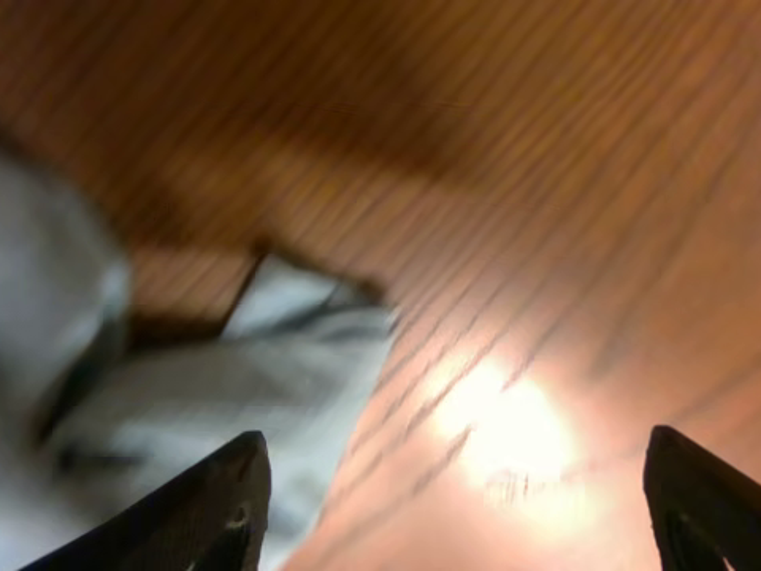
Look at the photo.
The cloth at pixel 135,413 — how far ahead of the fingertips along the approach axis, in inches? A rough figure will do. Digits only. 1
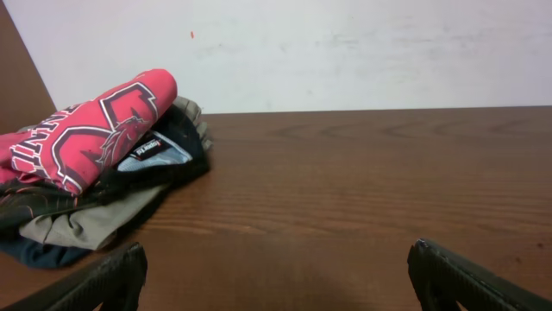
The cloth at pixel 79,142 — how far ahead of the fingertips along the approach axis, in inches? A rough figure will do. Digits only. 7
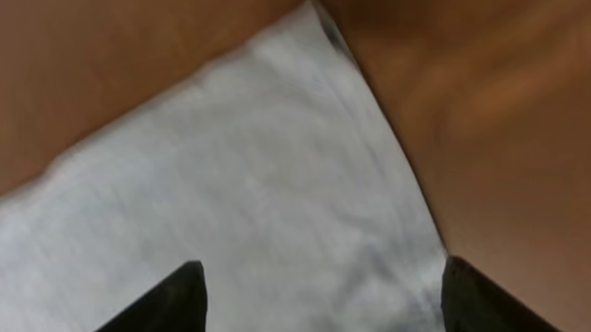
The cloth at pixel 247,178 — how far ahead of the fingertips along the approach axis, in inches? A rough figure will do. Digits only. 5
